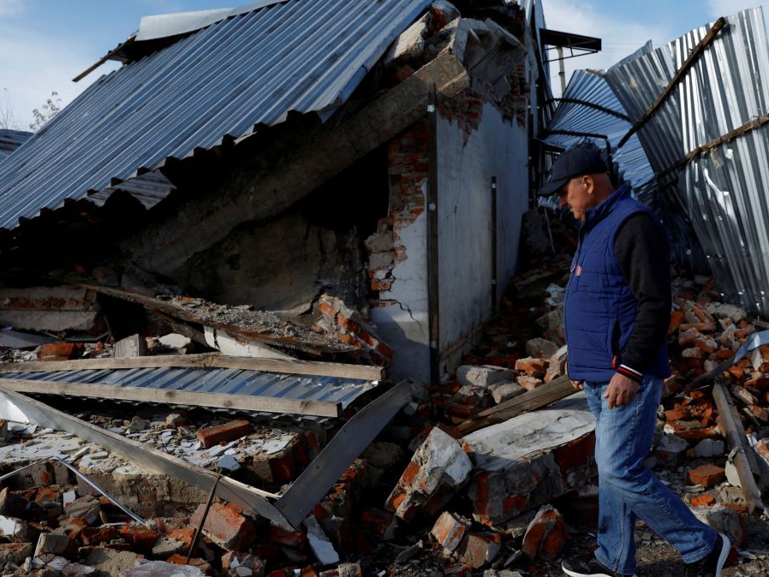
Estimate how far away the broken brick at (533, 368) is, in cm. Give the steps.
Edge pixels: (514, 363), (547, 368)
Real size ≈ 27.1 cm
Size in the image = √((547 - 514)² + (368 - 363)²) = 33 px
Focal length ≈ 660 px
Depth = focal length · real size / size in the image = 660 · 27.1 / 33 = 542.0 cm
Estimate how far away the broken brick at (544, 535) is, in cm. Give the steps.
Edge pixels: (547, 504), (547, 559)
Real size ≈ 28.0 cm
Size in the image = 559 - 504 = 55 px
Depth = focal length · real size / size in the image = 660 · 28.0 / 55 = 336.0 cm
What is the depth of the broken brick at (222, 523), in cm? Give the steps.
Edge pixels: (198, 505), (249, 544)
Real size ≈ 30.6 cm
Size in the image = √((249 - 198)² + (544 - 505)²) = 64 px
Depth = focal length · real size / size in the image = 660 · 30.6 / 64 = 315.6 cm
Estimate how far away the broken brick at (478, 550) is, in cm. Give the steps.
Edge pixels: (456, 550), (500, 550)
Real size ≈ 21.5 cm
Size in the image = 500 - 456 = 44 px
Depth = focal length · real size / size in the image = 660 · 21.5 / 44 = 322.5 cm
